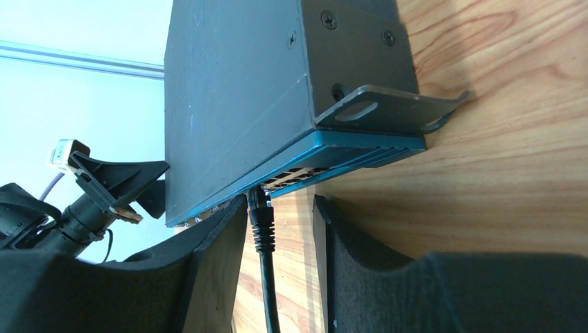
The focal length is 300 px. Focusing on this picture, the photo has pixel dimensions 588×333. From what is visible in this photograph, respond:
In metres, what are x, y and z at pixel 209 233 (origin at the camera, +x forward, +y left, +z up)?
(0.095, 0.026, -0.022)

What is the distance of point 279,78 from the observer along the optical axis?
97 millimetres

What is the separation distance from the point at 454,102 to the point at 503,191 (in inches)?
1.04

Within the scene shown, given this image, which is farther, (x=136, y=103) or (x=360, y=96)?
(x=136, y=103)

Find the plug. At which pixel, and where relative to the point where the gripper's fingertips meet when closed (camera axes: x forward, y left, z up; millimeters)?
(260,222), offset (-3, 9, -9)

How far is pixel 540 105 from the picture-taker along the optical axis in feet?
0.230

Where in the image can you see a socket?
(279, 183)

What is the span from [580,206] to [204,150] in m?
0.185

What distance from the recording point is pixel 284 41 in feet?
0.308

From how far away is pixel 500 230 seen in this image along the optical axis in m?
0.077

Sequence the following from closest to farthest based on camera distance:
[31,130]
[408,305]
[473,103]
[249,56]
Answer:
[408,305] → [473,103] → [249,56] → [31,130]

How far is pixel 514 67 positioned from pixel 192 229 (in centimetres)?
10.4

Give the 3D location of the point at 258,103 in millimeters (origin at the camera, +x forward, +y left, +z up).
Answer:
(113, 12, 23)

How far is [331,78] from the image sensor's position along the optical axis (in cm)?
8.3

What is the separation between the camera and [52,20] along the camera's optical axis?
0.581 meters

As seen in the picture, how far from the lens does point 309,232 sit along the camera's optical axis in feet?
0.533

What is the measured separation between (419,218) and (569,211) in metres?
0.040

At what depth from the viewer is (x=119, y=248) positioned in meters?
0.702

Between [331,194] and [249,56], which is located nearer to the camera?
[249,56]
